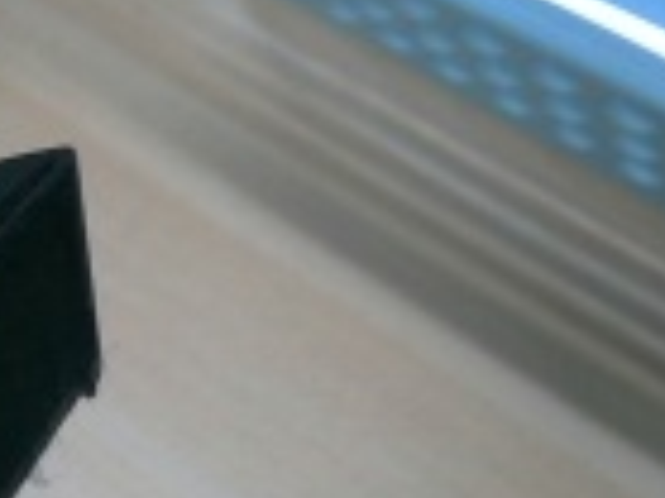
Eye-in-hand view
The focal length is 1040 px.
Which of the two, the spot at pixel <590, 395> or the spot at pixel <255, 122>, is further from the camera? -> spot at pixel <255, 122>
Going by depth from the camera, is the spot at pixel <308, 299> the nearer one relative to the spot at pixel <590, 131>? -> No
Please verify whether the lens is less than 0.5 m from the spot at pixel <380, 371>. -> Yes
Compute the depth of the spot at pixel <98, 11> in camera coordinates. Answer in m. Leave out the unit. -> 0.272
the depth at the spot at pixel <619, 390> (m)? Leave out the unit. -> 0.210
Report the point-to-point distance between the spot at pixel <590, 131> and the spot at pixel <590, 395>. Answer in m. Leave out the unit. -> 0.055
